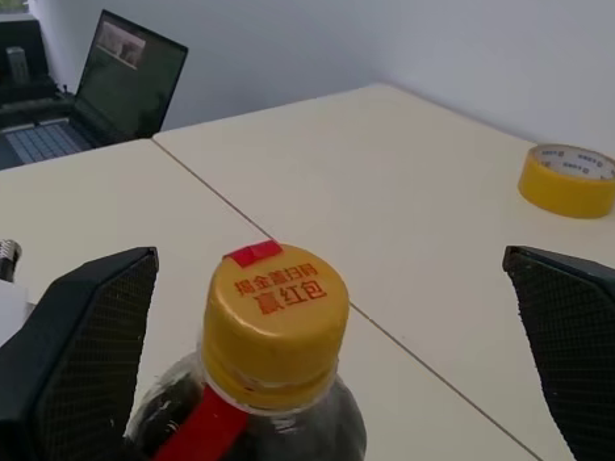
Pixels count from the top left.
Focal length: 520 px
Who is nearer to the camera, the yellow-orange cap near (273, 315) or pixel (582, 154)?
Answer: The closer one is the yellow-orange cap near (273, 315).
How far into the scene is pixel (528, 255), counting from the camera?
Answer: It's about 9.9 cm away.
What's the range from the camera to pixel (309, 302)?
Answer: Pixel (309, 302) sits about 10.1 cm away.
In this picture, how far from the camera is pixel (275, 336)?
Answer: Pixel (275, 336) sits about 9.4 cm away.
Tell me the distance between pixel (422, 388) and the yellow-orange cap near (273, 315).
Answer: 24.1 cm
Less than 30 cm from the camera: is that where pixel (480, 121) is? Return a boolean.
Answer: False
